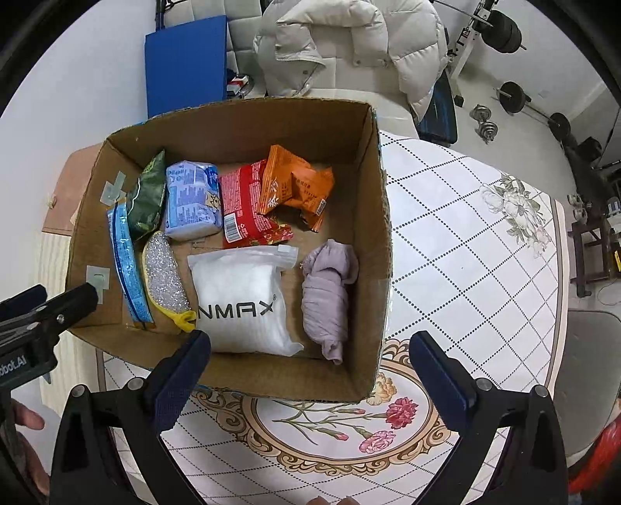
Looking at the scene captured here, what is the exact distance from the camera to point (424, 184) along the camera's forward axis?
281 mm

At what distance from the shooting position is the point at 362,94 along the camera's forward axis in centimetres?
63.7

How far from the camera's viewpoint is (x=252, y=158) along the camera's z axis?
0.891 feet

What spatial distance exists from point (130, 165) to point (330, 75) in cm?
65.0

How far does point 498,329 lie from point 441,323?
106 mm

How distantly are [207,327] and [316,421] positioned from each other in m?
0.170

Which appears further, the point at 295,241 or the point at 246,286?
the point at 295,241

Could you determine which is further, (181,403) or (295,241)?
(295,241)

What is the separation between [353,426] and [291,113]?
35.4cm

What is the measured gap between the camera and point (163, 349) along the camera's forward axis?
0.198m

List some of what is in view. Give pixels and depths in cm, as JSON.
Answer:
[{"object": "open cardboard box", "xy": [369, 187], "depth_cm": 20.3}, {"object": "rolled lilac cloth", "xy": [328, 295], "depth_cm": 21.5}, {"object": "long blue packet", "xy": [126, 264], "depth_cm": 22.6}, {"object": "white diamond-pattern floral cloth", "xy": [466, 272], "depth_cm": 26.3}, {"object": "white ONMAX bag", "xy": [241, 299], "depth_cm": 19.7}]

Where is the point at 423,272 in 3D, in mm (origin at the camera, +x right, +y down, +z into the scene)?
(135, 11, 264)

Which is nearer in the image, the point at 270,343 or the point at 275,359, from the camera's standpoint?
the point at 270,343

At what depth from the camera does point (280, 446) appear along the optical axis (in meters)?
0.235

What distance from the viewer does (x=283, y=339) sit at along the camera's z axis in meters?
0.202

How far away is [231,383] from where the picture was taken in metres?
0.154

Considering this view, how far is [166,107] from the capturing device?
1.825 feet

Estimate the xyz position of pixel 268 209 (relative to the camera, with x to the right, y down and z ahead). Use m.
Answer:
(-0.043, -0.053, 0.228)
